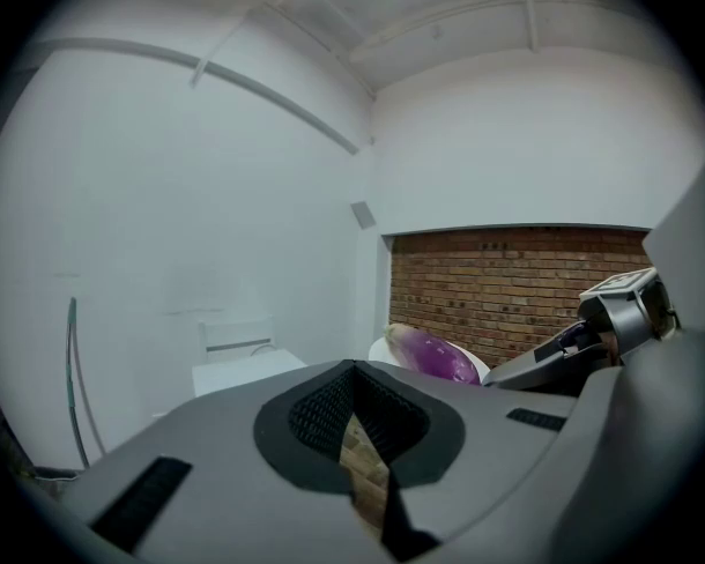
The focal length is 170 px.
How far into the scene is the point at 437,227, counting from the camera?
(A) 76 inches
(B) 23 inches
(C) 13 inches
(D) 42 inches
(D) 42 inches
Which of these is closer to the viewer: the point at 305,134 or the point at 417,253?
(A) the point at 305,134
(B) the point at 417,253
(A) the point at 305,134
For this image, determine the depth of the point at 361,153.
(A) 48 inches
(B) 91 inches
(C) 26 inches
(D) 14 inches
(A) 48 inches
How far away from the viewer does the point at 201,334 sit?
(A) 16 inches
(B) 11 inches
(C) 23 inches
(C) 23 inches
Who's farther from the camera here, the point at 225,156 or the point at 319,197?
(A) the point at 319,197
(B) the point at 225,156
(A) the point at 319,197
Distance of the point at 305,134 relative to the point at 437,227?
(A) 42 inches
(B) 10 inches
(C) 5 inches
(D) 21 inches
(A) 42 inches
